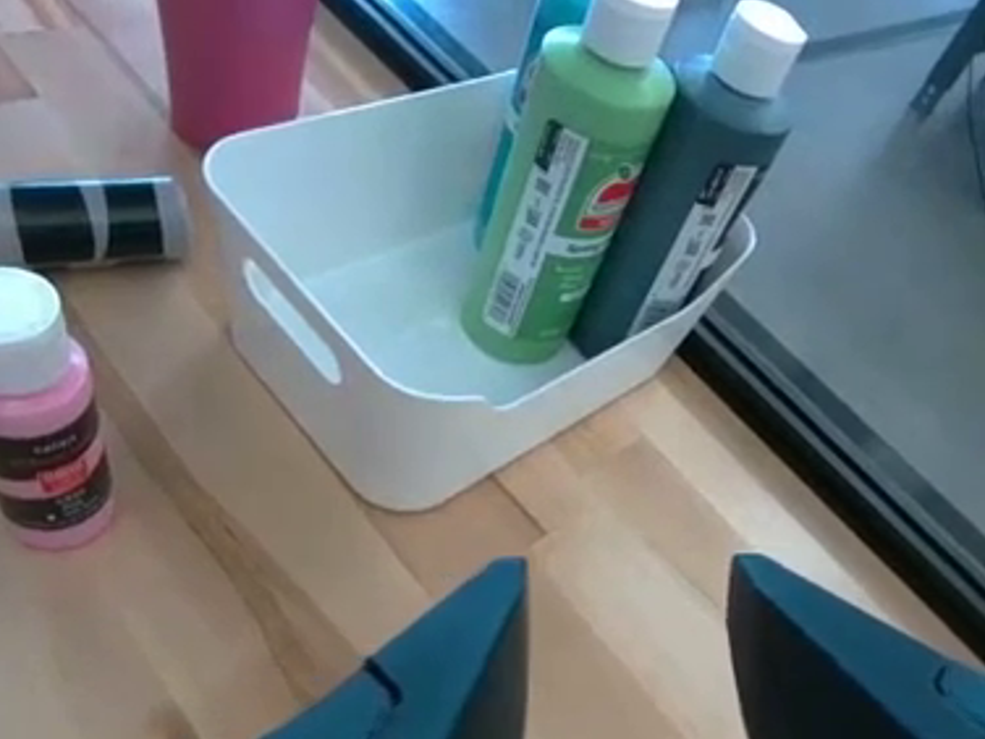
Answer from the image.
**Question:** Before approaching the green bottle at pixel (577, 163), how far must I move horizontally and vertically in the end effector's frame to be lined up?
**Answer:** The in-plane displacement from the gripper axis to the green bottle at pixel (577, 163) amounts to 0.7 centimeters to the left and 4.5 centimeters up.

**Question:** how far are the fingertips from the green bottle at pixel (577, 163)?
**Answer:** About 23.0 centimeters straight-line.

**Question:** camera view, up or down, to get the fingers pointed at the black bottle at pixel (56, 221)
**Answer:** Go up to aim at the black bottle at pixel (56, 221).

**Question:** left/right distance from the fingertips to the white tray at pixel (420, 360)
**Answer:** Best guess: 7.4 centimeters to the left.

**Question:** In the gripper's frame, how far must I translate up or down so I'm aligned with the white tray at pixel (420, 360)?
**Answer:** The up/down move of the end effector in its own frame that lines it up with the white tray at pixel (420, 360) is 3.7 centimeters down.

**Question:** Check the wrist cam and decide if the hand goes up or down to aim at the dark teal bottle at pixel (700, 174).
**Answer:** Up from the camera's view.

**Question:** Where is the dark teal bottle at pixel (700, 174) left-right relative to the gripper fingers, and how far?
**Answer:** Probably 3.9 centimeters to the right.

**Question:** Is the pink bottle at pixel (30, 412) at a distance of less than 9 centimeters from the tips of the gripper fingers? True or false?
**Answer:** false

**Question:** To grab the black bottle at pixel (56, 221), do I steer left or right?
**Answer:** Confirmed: left.

